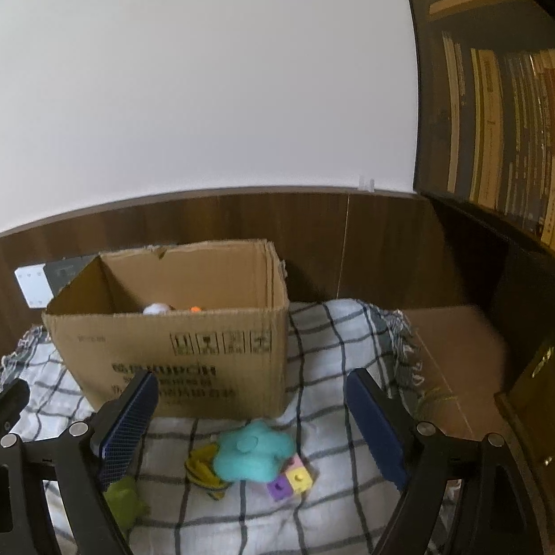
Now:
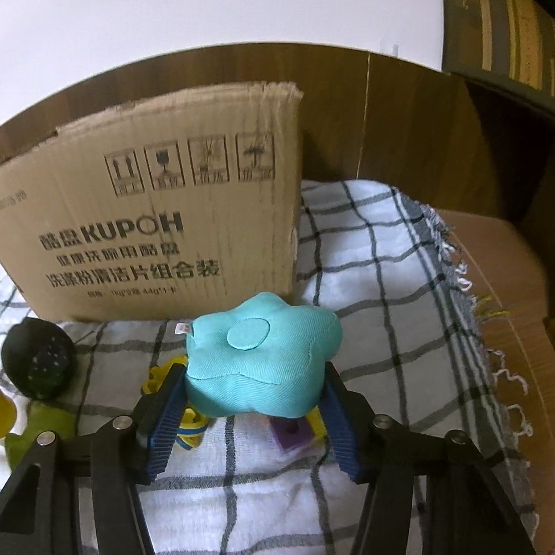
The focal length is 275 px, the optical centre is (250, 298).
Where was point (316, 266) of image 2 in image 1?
[299, 382]
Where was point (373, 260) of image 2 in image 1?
[342, 373]
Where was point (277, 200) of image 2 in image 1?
[272, 362]
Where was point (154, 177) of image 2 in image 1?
[200, 348]
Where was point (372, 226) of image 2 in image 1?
[344, 344]
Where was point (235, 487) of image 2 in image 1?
[246, 522]
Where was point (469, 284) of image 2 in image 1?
[422, 379]
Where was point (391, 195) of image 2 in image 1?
[363, 312]
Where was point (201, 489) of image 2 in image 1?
[225, 523]
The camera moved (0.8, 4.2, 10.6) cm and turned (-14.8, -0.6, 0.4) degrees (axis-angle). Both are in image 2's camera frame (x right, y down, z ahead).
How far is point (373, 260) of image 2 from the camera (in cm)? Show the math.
Same point in image 1: (342, 373)
Lens distortion: too large to triangulate
Estimated depth ≈ 22.9 cm
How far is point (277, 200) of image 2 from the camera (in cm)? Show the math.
Same point in image 1: (272, 362)
Lens distortion: small
With the camera's turn undone = (272, 362) rotated by (14.8, 0.6, -0.4) degrees = (275, 290)
Parallax in y = 290 − 200 = 90 px
Pixels from centre = 290 − 298 = -8 px
Depth = (focal length × move down − pixels from centre × move ahead) / parallax = (275 × 4.2 − (-8) × 10.6) / 90 = (1155 − (-84.8)) / 90 = 1239.8 / 90 = 13.8 cm
